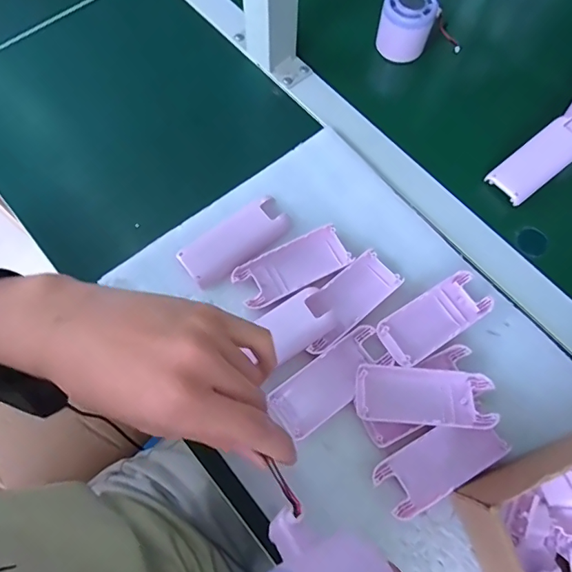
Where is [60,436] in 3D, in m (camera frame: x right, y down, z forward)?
(-0.259, 0.173, 0.516)

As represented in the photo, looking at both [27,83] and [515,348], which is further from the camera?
[27,83]

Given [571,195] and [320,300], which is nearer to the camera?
[320,300]

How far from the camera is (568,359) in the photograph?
38.5 cm

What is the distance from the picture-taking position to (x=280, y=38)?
18.55 inches

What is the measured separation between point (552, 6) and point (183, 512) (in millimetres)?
959

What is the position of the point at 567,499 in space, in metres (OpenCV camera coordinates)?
(0.201, 0.152, 0.321)

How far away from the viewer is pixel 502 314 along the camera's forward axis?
0.391 m

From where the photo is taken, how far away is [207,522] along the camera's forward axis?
47.3 centimetres

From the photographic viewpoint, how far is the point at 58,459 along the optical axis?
0.519 metres

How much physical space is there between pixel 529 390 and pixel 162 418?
31.6 cm

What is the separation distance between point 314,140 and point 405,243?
0.454 ft

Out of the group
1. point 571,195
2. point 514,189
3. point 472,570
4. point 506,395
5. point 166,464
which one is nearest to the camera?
point 472,570

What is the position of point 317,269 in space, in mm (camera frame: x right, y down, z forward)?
(28, -15, 395)

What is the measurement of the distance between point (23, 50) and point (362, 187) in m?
0.426

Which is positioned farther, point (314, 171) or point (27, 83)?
point (27, 83)

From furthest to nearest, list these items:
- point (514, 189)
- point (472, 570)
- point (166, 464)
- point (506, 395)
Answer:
point (166, 464)
point (514, 189)
point (506, 395)
point (472, 570)

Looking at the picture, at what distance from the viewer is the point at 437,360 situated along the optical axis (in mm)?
370

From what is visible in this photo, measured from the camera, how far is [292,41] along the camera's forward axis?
48.5cm

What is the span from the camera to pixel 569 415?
0.372 metres

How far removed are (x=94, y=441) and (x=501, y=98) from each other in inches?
35.81

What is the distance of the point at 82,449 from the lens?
53.1 cm
